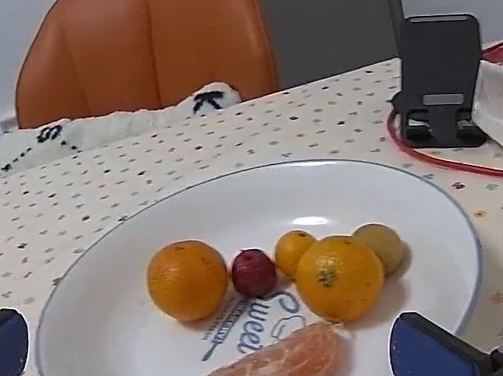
[INFO] the small red fruit range from camera: 11.1 inches
[INFO] the white plate range from camera: 10.4 inches
[INFO] the small red fruit grasp width: 0.9 inches
